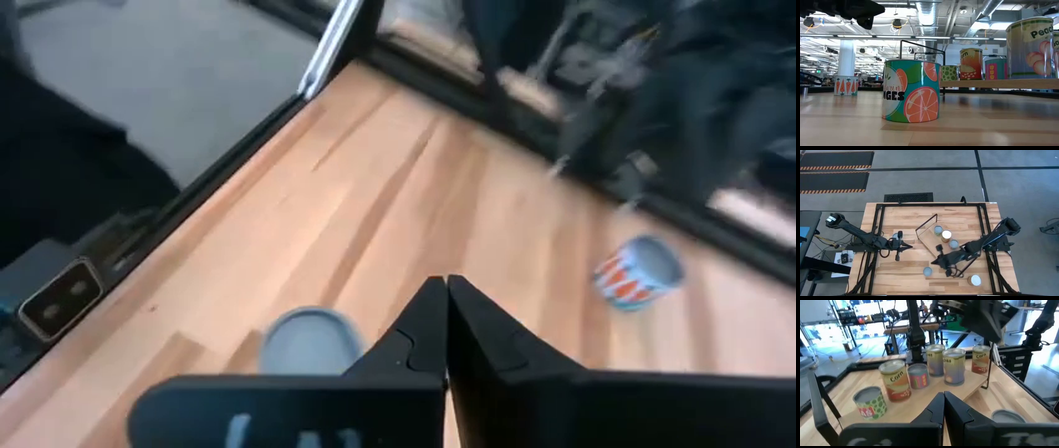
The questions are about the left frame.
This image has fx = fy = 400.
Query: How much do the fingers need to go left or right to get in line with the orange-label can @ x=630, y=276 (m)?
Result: right by 0.222
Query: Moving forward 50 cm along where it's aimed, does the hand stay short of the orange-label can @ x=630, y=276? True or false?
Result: false
